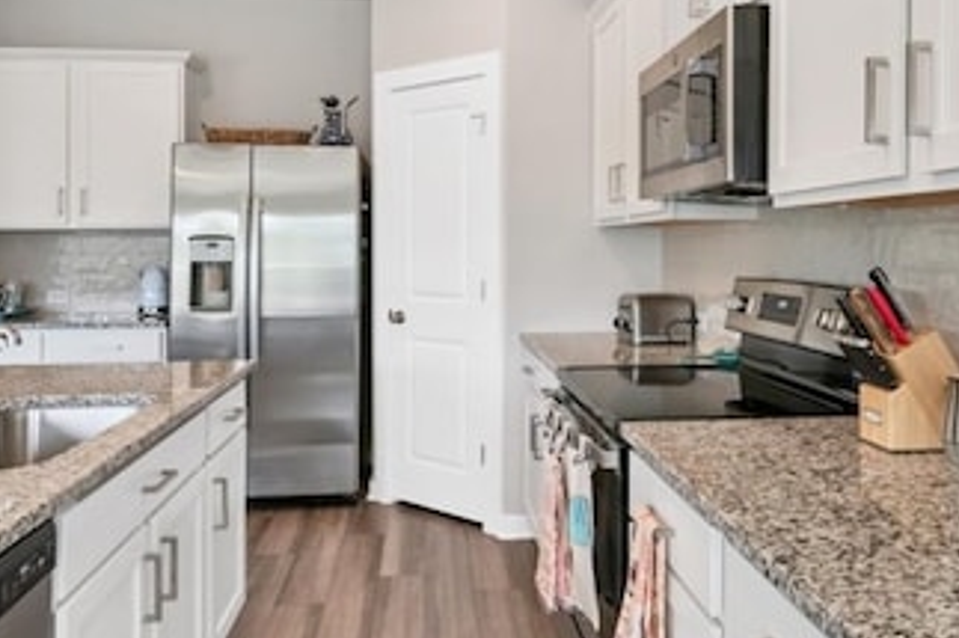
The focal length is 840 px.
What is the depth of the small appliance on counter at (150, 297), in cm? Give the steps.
Edge pixels: (154, 262), (151, 322)
Actual span: about 32.2 cm
Span in the image = sqrt((154 - 151)^2 + (322 - 262)^2) = 60 px
Depth = focal length * actual span / span in the image = 840 * 32.2 / 60 = 450.8 cm
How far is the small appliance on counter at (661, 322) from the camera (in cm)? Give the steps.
Edge pixels: (613, 318), (698, 318)
Actual span: about 32.4 cm
Span in the image = 698 - 613 = 85 px
Depth = focal length * actual span / span in the image = 840 * 32.4 / 85 = 320.2 cm
